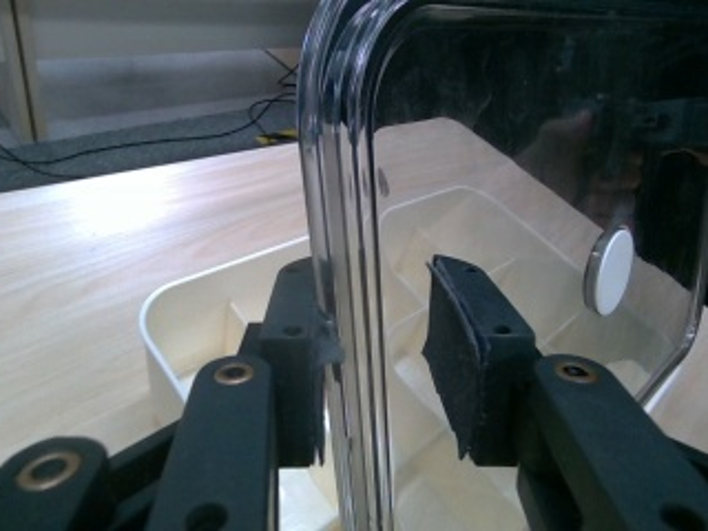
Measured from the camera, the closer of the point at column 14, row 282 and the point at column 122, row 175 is the point at column 14, row 282.
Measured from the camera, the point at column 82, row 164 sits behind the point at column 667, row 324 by 1.027 m.
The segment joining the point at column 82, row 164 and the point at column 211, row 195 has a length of 1.147 m.
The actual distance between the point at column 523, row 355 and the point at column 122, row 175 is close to 0.395 m.
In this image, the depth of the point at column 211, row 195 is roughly 0.409 m.
